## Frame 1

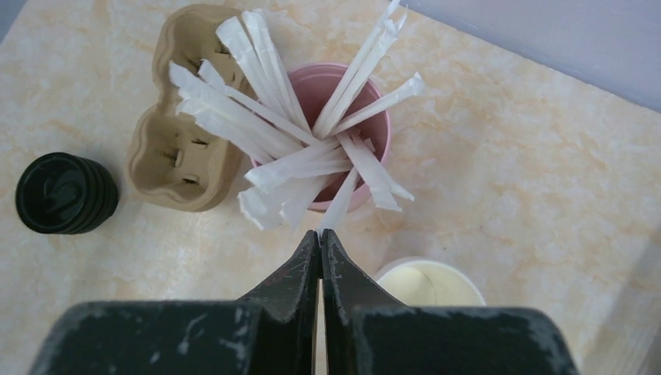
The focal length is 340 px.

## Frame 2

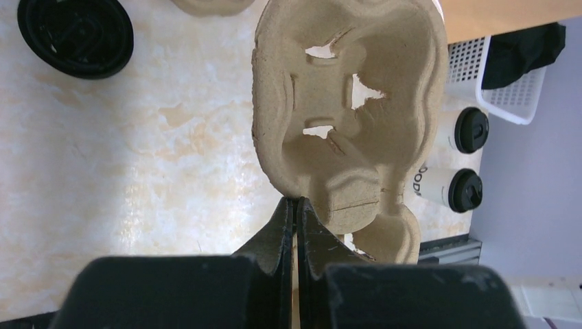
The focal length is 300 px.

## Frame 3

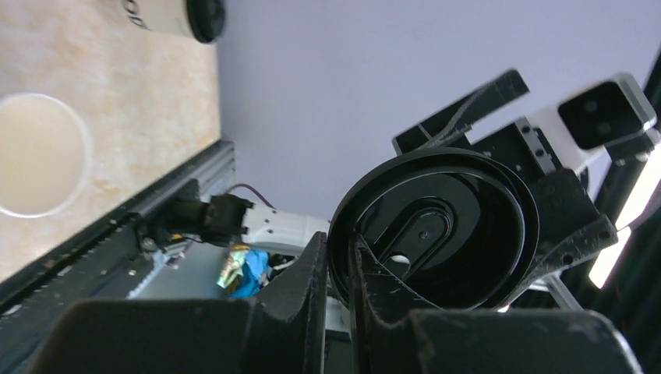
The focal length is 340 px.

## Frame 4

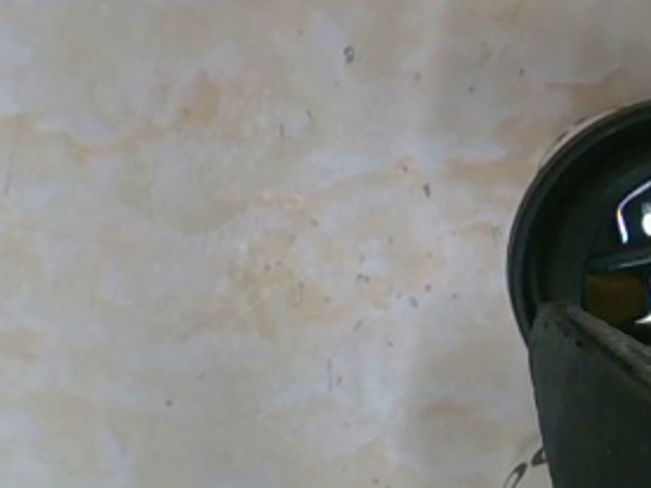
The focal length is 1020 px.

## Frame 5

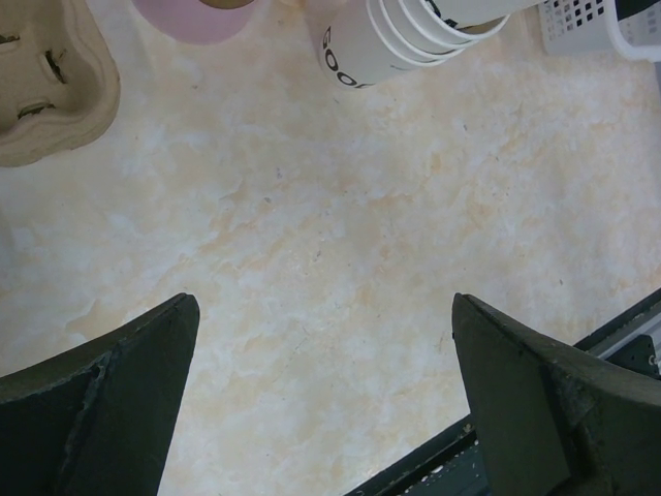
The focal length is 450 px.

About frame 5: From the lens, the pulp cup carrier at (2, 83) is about 279 mm away.
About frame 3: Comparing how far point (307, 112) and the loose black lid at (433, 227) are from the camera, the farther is point (307, 112).
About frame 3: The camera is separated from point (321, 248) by 119 mm.
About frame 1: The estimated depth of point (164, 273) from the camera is 397 mm.
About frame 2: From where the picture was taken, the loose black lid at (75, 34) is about 291 mm away.
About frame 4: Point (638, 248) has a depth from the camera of 250 mm.
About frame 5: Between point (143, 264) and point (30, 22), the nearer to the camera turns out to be point (30, 22).
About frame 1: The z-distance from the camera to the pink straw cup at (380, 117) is 252 mm.
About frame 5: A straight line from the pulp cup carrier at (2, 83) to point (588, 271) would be 641 mm long.
